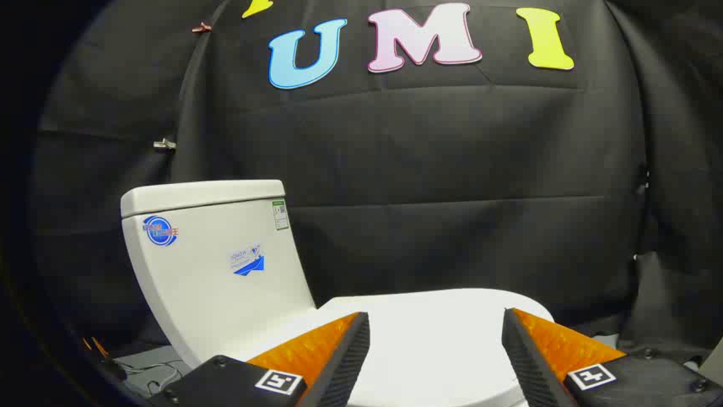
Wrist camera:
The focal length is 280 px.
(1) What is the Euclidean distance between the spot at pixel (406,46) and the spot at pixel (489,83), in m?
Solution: around 0.303 m
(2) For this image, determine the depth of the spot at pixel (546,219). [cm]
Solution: around 64.6 cm
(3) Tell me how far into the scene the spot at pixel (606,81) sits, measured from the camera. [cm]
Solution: around 52.8 cm
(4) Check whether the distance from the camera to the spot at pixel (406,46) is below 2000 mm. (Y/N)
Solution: Y
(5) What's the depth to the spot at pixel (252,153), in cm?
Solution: around 91.6 cm
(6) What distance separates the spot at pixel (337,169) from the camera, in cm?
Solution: around 82.2 cm
